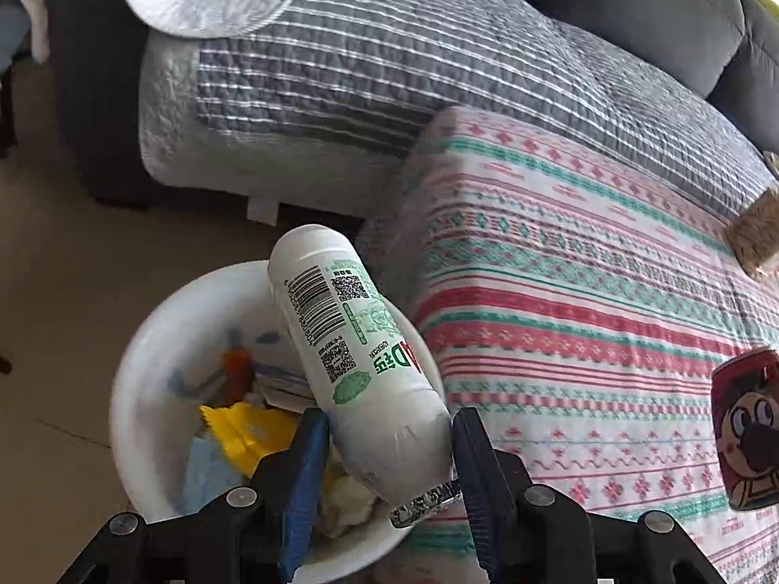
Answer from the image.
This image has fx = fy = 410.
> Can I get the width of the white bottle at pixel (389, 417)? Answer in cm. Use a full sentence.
A grasp on the white bottle at pixel (389, 417) requires a jaw opening of about 3.1 cm.
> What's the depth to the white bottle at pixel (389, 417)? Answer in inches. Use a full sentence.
The distance between the lens and the white bottle at pixel (389, 417) is 4.3 in.
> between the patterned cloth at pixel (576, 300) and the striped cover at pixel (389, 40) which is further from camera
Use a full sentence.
Between the patterned cloth at pixel (576, 300) and the striped cover at pixel (389, 40), the more distant from the lens is the striped cover.
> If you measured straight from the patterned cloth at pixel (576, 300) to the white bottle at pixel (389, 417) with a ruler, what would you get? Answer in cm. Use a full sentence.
In the real scene, the patterned cloth at pixel (576, 300) and the white bottle at pixel (389, 417) are separated by 21.8 cm, point to point.
